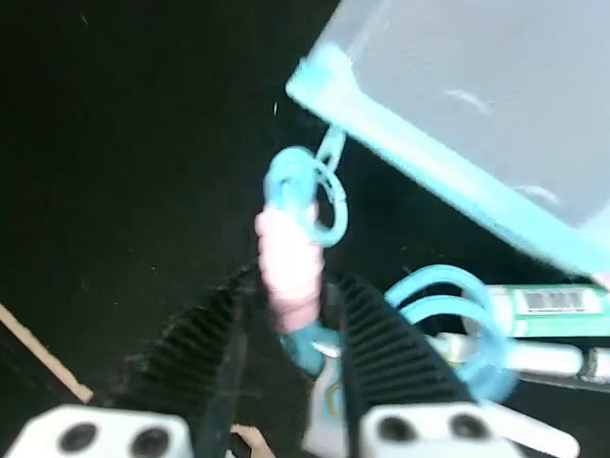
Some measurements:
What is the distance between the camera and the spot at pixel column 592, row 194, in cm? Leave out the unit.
17.9

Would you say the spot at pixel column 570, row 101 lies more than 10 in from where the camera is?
no

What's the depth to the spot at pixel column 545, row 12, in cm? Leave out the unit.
15.5

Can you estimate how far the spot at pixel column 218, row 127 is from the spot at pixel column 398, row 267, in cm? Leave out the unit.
9.5

